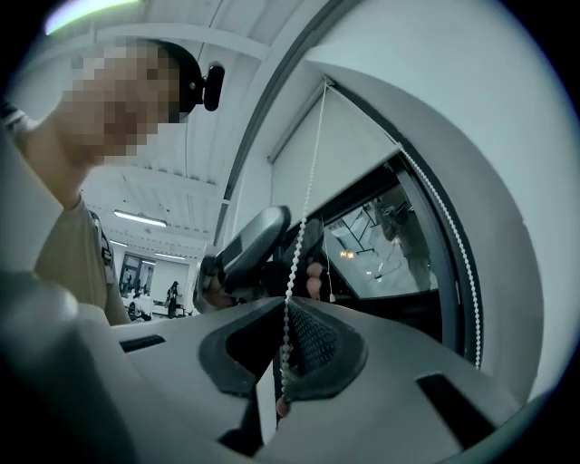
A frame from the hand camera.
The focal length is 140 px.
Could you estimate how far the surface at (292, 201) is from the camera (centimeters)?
Somewhere near 71.8 centimeters.
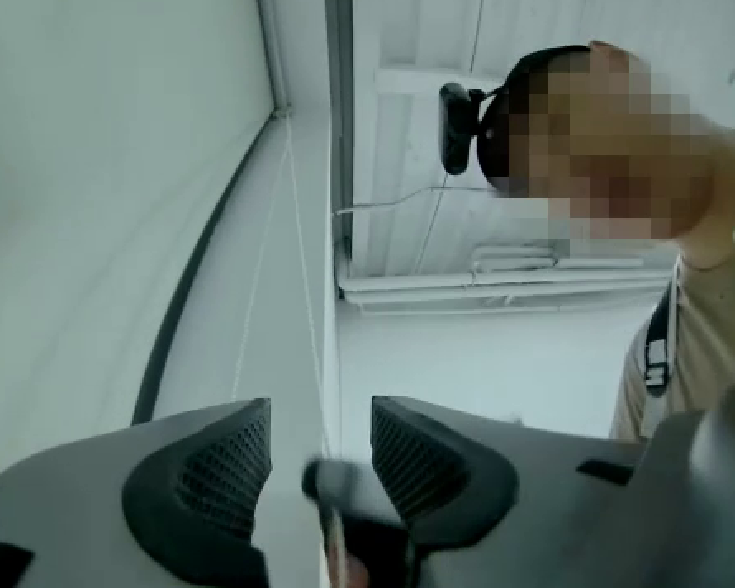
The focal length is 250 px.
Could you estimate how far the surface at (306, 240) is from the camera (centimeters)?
Somewhere near 42.2 centimeters.
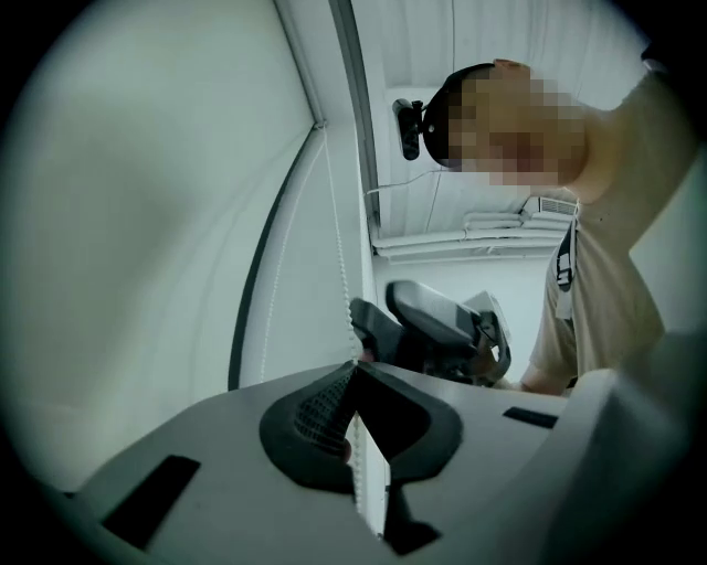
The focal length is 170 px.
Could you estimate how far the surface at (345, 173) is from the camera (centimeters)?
Somewhere near 44.9 centimeters.
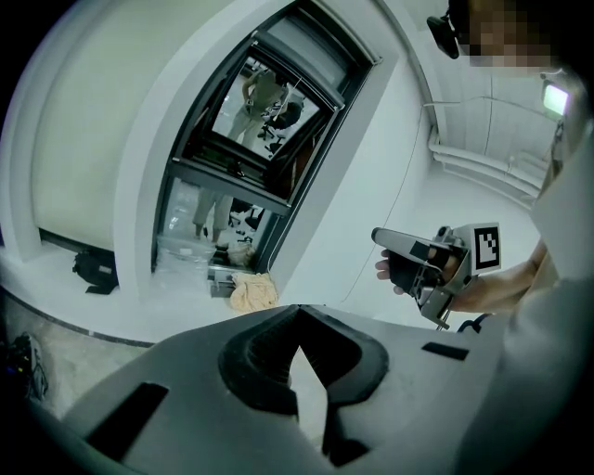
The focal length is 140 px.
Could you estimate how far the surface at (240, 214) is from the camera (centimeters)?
Somewhere near 309.5 centimeters.
